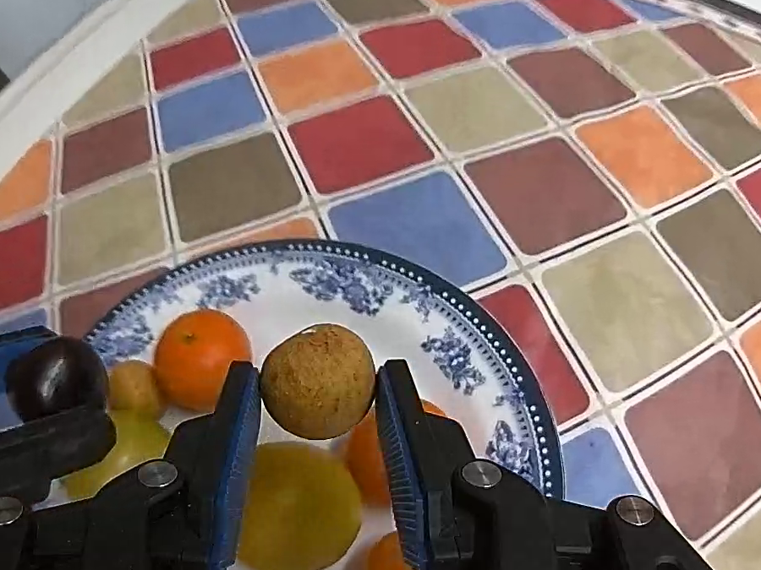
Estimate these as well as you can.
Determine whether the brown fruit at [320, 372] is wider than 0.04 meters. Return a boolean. False
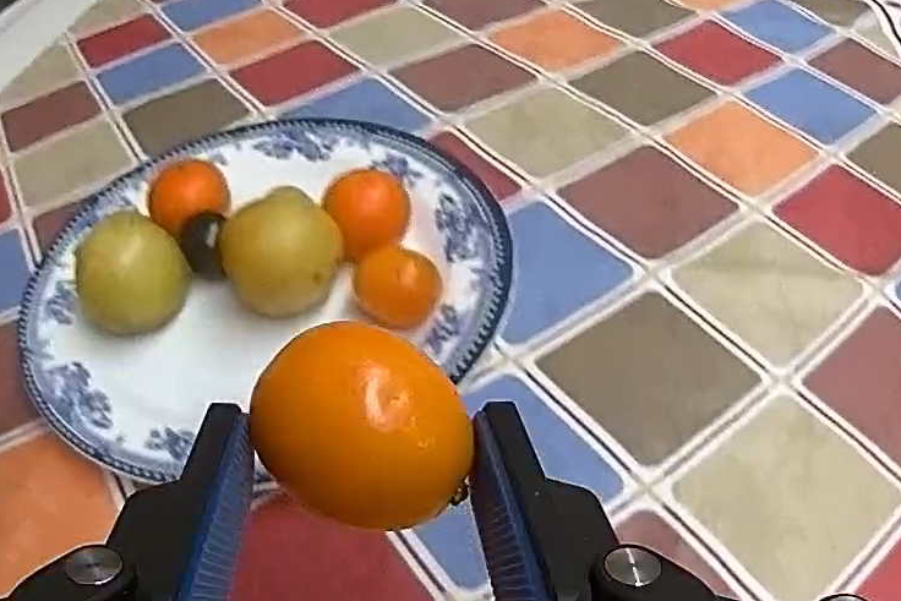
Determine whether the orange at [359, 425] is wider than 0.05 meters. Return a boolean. False
